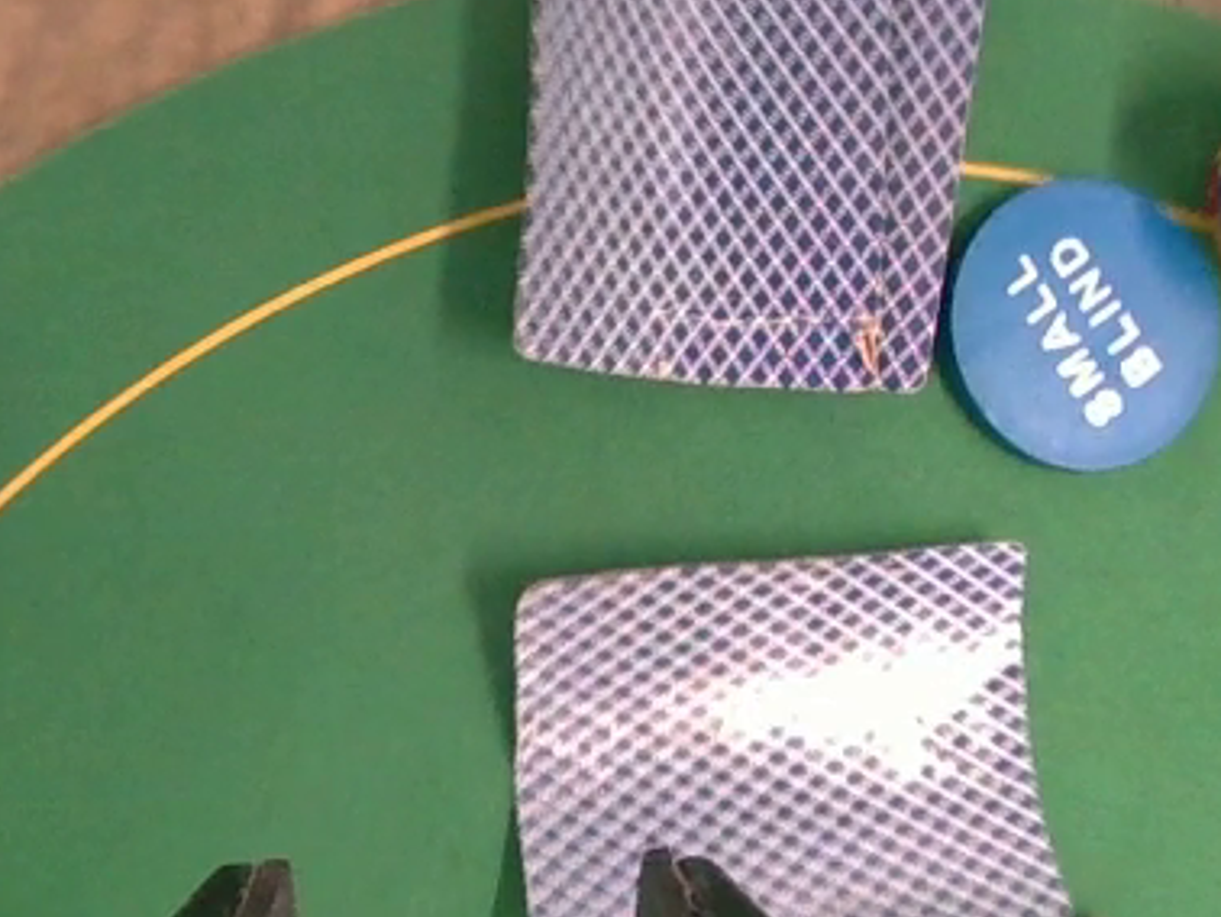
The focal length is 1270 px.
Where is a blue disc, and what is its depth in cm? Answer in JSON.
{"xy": [1083, 295], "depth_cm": 20.9}
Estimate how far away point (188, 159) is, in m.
0.194
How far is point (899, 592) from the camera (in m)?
0.198
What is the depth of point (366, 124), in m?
0.198
